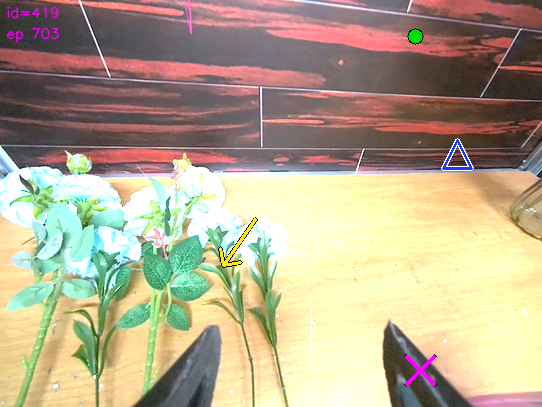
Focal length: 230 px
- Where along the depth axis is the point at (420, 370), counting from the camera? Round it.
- I'd say 6 cm.
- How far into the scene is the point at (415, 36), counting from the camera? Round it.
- The depth is 35 cm.
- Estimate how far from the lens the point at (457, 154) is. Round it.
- The depth is 50 cm.
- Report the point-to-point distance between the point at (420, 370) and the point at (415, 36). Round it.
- About 46 cm apart.
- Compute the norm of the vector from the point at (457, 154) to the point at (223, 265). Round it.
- My estimate is 58 cm.
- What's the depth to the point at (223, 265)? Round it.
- 29 cm or so.
